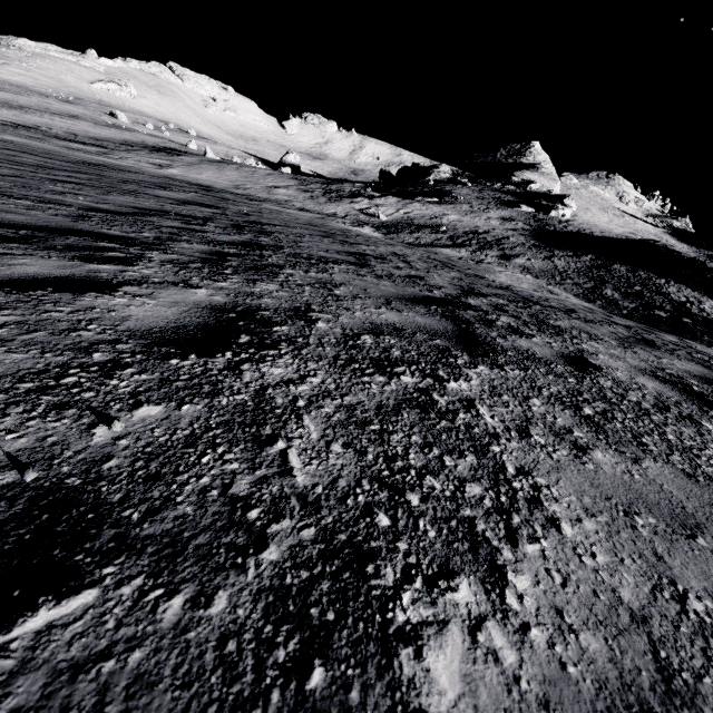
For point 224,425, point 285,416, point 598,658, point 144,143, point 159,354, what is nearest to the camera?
point 598,658

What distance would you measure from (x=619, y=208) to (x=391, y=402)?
255ft

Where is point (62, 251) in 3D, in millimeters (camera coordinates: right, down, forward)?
(-2334, -837, 2834)

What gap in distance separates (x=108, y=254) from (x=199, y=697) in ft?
11.3

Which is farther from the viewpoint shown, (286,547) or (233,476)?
(233,476)

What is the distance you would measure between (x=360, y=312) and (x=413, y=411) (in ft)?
5.63

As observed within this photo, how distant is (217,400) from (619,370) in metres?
3.79

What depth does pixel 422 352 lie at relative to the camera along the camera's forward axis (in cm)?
255

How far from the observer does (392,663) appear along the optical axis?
664mm

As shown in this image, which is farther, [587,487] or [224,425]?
[587,487]

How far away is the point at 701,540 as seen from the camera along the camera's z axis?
1240 millimetres

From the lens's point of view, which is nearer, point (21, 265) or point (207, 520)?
point (207, 520)

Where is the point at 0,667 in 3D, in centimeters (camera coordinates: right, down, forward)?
(-54, 47, 54)

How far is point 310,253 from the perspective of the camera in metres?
6.64

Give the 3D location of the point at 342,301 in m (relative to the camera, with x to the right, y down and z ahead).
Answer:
(-0.14, -0.54, 3.49)

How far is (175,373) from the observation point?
58.4 inches

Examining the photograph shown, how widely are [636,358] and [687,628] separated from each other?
4435 mm

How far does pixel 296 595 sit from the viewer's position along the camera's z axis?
74 centimetres

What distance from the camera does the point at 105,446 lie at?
1.02 meters

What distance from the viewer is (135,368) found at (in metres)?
1.45

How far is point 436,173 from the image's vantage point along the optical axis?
57.2 m

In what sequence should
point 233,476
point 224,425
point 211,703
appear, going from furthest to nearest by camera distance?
point 224,425
point 233,476
point 211,703

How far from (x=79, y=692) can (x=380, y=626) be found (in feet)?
1.64
